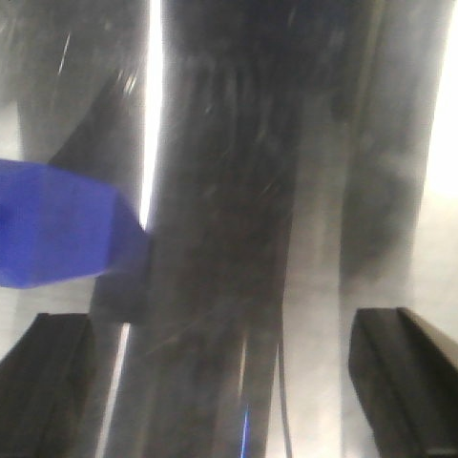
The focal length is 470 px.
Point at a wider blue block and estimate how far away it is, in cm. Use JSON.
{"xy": [5, 223], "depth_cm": 16.0}
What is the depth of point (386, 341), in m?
0.10
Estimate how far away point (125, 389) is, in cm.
21.6
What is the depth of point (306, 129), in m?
0.22
